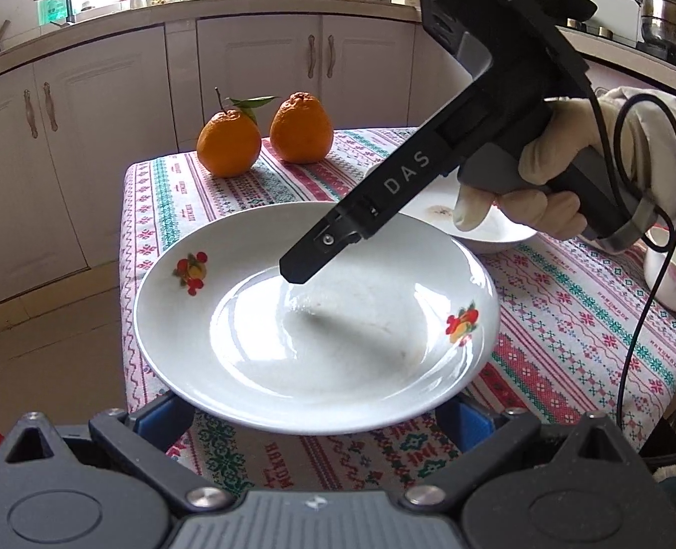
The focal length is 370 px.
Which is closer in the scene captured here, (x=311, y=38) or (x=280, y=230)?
(x=280, y=230)

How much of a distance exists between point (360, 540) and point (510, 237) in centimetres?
34.3

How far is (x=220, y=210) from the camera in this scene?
0.362 metres

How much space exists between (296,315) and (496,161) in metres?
0.131

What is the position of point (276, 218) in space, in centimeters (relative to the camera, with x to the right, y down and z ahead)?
(-3.7, -3.5, 22.5)

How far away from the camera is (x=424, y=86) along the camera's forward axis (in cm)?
119.7

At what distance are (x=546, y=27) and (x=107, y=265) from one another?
4.055 feet

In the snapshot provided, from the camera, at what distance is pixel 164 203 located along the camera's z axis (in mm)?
364

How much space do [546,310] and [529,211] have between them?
126 millimetres

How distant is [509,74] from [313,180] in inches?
12.24

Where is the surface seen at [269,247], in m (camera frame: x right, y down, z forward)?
(-0.041, -0.016, 0.221)

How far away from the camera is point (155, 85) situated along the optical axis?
0.834 meters

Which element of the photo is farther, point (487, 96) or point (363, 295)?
point (363, 295)

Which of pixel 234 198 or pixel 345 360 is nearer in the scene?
pixel 345 360

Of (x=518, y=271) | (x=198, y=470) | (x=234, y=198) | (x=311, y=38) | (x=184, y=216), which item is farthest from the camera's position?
(x=311, y=38)

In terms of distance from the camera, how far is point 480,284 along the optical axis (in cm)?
16.8

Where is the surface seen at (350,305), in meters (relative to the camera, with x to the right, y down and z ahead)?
(0.006, 0.016, 0.191)

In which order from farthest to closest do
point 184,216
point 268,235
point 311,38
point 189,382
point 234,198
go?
point 311,38
point 234,198
point 184,216
point 268,235
point 189,382

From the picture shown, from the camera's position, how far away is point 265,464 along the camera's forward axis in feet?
0.531

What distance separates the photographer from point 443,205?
384 mm

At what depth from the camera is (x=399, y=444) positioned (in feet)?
0.577

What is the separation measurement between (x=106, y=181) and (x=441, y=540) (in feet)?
3.726

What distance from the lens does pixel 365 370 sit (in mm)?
160
